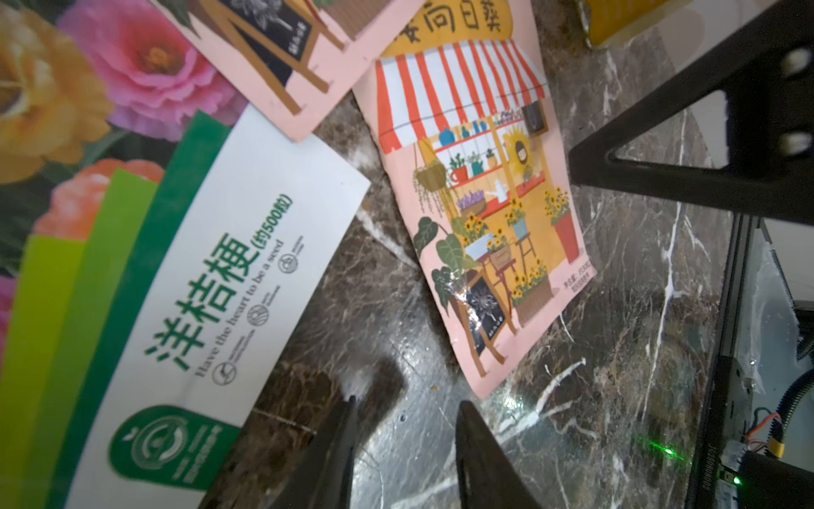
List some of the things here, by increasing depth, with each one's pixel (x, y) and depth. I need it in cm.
pink seed packet: [294, 60], 9.1 cm
pink seed packet: [458, 109], 12.2 cm

